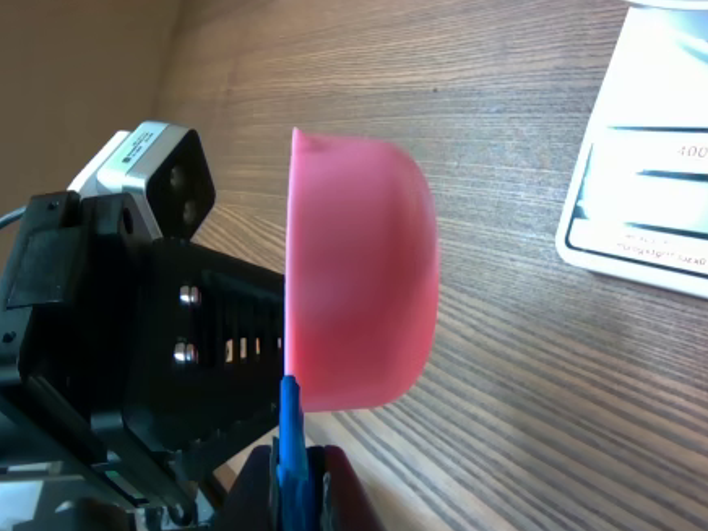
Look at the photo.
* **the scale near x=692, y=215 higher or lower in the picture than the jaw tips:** higher
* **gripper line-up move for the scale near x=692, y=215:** 151 mm to the right; 10 mm up
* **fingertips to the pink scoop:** 37 mm
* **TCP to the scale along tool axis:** 123 mm
